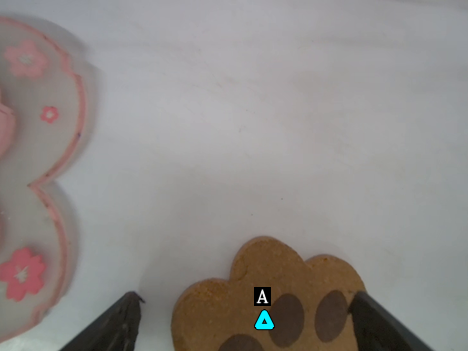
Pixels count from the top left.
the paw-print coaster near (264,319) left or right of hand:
right
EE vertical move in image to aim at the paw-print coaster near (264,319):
down
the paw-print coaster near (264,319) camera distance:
10.7 cm
